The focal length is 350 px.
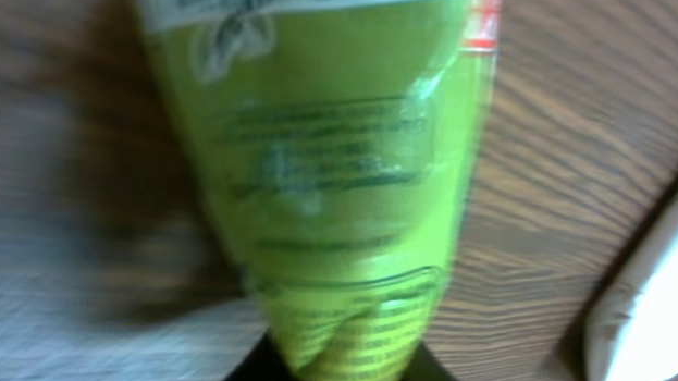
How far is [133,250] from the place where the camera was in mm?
87

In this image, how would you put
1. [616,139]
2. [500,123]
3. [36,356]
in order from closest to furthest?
[36,356] < [500,123] < [616,139]

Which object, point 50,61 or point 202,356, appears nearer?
point 50,61

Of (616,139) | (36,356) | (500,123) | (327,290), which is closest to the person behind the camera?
(327,290)

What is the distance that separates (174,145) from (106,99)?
17mm

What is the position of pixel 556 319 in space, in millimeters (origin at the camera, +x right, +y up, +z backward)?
(118, -70, -191)

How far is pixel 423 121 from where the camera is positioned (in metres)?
0.062

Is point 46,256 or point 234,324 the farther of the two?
point 234,324

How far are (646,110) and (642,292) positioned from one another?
0.310 ft

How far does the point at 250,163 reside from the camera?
0.200ft

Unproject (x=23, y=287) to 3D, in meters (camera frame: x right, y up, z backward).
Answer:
(-0.071, -0.022, -0.078)

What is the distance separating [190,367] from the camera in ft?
0.333

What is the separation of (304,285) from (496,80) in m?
0.108

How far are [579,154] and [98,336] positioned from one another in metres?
0.196

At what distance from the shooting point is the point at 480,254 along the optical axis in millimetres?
148

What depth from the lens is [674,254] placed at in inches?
7.55

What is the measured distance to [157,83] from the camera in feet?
0.264

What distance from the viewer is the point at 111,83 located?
0.251ft

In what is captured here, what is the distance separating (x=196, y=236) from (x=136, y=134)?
29mm

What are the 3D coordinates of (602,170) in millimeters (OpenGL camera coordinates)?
(132, 10, -175)

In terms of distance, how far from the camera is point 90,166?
3.09 inches

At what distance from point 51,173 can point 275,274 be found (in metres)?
0.056

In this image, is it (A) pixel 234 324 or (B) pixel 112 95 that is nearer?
(B) pixel 112 95
